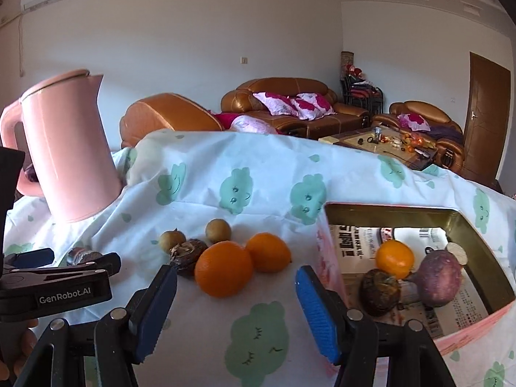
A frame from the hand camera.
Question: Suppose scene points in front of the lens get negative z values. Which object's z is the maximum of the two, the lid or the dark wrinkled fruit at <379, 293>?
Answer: the dark wrinkled fruit

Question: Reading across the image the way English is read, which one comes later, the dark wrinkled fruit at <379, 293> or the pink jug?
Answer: the dark wrinkled fruit

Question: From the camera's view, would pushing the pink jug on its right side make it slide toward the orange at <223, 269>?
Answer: no

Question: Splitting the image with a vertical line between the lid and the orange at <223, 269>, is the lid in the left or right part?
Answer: left

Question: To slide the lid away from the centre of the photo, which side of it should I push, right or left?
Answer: right

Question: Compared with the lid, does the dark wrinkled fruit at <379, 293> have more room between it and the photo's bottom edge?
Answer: no

